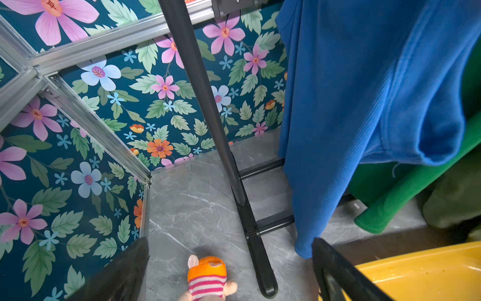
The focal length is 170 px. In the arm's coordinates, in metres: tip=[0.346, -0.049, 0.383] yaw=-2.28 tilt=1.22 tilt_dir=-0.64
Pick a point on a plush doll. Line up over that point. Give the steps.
Plush doll: at (209, 287)
Where the gripper would land: (266, 297)
Gap right in the image ≈ -0.107 m
Gap up in the image ≈ 0.012 m
Image right, in the arm's axes = (cos(yaw), sin(yaw)) = (cos(-2.28), sin(-2.28)) = (-0.651, -0.759)
Image up, in the arm's axes = (-sin(yaw), cos(yaw)) = (0.759, -0.651)
Move = gap right · image right + gap up · image up = -0.107 · (-0.651, -0.759) + 0.012 · (0.759, -0.651) = (0.079, 0.073) m
New position = tip + move = (0.346, -0.049) + (0.079, 0.073) = (0.425, 0.024) m
Length of the move = √(0.079² + 0.073²) = 0.108 m
Lined up before moving (within 0.02 m)? 0.108 ≥ 0.02, so no
